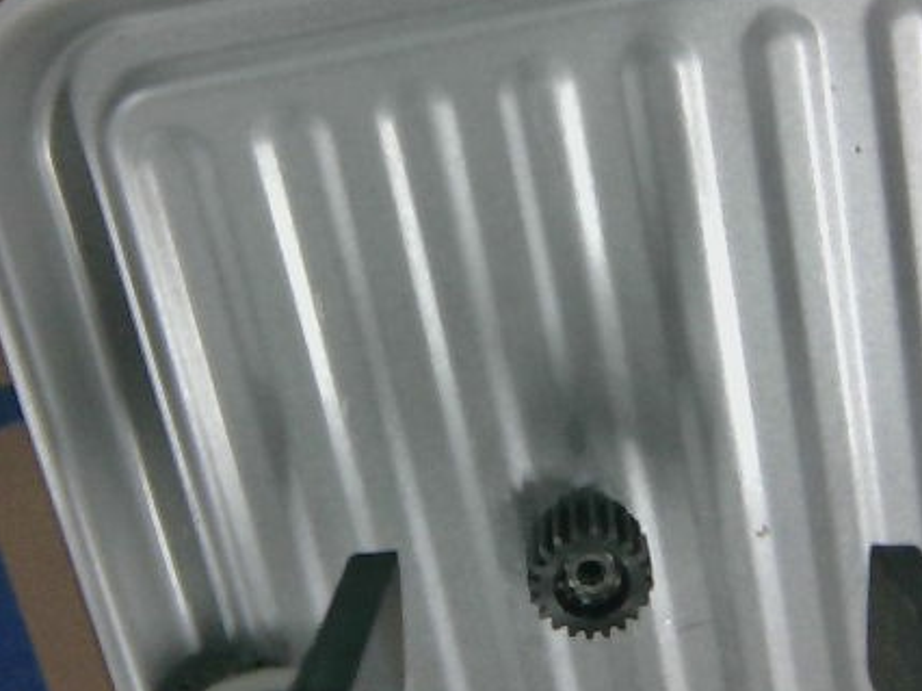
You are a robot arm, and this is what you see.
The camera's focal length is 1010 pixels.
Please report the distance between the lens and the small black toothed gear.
approximately 170mm

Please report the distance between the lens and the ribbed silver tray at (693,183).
approximately 168mm

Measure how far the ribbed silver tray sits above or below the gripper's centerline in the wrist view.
up by 64mm

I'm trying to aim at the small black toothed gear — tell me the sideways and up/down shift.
left by 7mm, up by 2mm

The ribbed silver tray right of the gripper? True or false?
true

